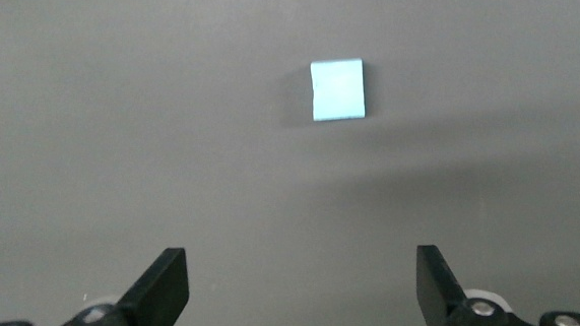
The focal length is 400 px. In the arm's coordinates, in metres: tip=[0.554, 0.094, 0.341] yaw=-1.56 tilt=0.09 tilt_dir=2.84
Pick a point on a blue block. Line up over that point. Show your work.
Blue block: at (337, 80)
Spot straight below the gripper: (327, 126)
Error right in the image ≈ 0.015 m
Error up in the image ≈ 0.062 m
Image right, in the arm's axes = (cos(yaw), sin(yaw)) = (cos(-1.56), sin(-1.56)) = (0.011, -1.000)
Image up, in the arm's axes = (-sin(yaw), cos(yaw)) = (1.000, 0.011)
Move = error right · image right + error up · image up = 0.015 · (0.011, -1.000) + 0.062 · (1.000, 0.011) = (0.062, -0.014) m
Goal = tip + move = (0.554, 0.094) + (0.062, -0.014) = (0.616, 0.080) m
Distance to move = √(0.062² + (-0.014)²) = 0.064 m
Lined up already (within 0.02 m)? 0.064 ≥ 0.02, so no
